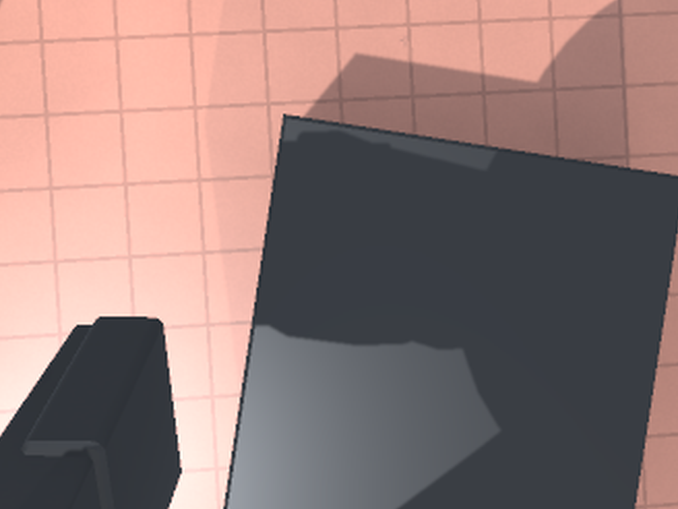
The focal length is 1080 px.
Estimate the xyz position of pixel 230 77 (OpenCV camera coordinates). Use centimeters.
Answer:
(-2.4, -3.9, 24.0)

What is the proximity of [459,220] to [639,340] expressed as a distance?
0.134 feet

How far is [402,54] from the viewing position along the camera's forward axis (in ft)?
0.782

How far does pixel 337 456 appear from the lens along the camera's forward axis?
20.2 centimetres

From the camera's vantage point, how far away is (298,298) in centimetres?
19.9

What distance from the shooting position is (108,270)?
9.60 inches

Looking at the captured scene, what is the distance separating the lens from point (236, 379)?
245 millimetres

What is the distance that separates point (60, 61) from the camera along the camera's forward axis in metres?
0.240

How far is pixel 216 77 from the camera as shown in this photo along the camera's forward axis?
9.44 inches

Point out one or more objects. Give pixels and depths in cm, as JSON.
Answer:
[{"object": "box", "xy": [453, 342], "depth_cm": 19.9}]

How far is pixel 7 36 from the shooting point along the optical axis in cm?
24.0

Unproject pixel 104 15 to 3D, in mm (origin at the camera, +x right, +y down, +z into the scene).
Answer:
(-51, -53, 239)
